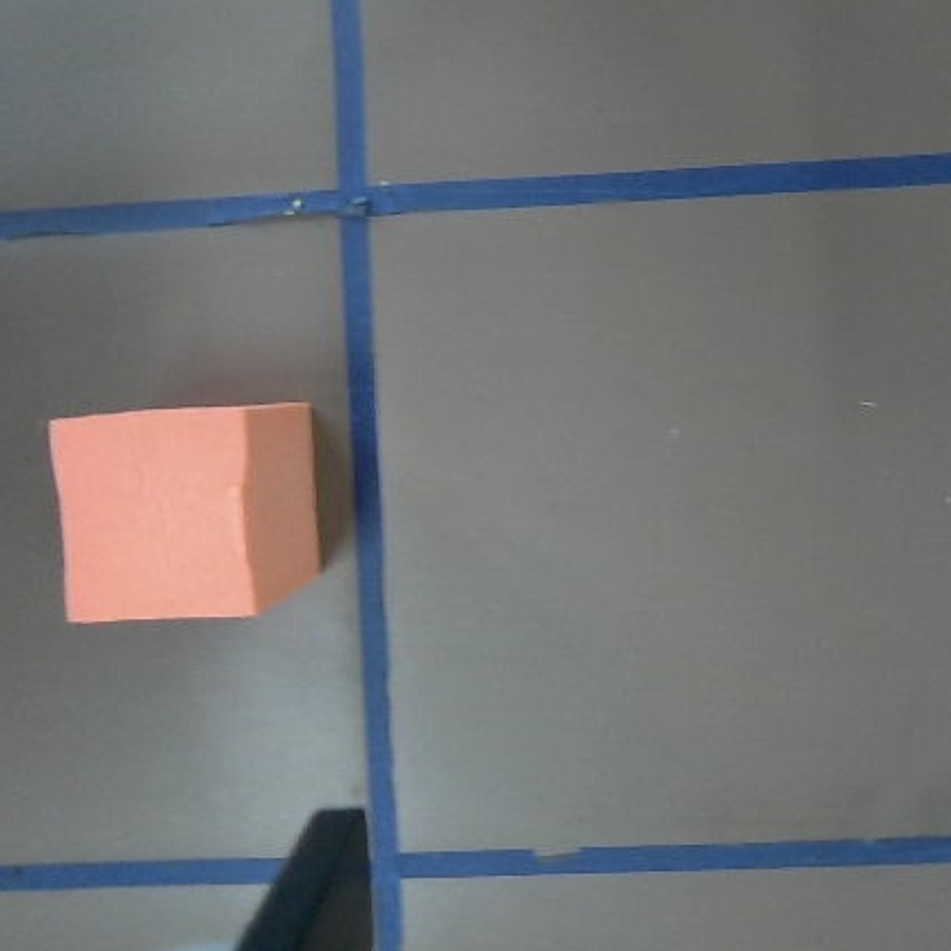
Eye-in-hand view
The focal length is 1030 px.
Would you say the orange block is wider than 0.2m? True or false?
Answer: false
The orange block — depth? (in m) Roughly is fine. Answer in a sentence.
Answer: The camera's distance to the orange block comes out to 0.30m.
